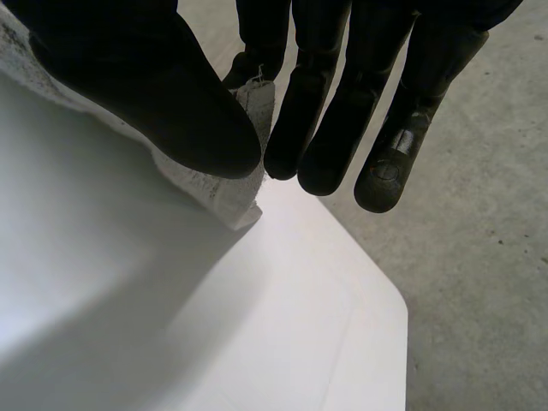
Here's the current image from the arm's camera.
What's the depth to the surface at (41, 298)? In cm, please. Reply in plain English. The depth of the surface at (41, 298) is 22.8 cm.
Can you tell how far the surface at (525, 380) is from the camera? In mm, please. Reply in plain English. The surface at (525, 380) has a depth from the camera of 657 mm.
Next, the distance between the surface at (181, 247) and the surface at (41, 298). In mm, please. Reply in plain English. From the surface at (181, 247) to the surface at (41, 298) it is 138 mm.
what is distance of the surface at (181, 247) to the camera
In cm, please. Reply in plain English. From the lens, the surface at (181, 247) is about 34.8 cm away.
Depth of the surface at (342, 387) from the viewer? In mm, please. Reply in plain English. The camera is separated from the surface at (342, 387) by 389 mm.
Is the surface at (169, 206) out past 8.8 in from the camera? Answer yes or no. yes
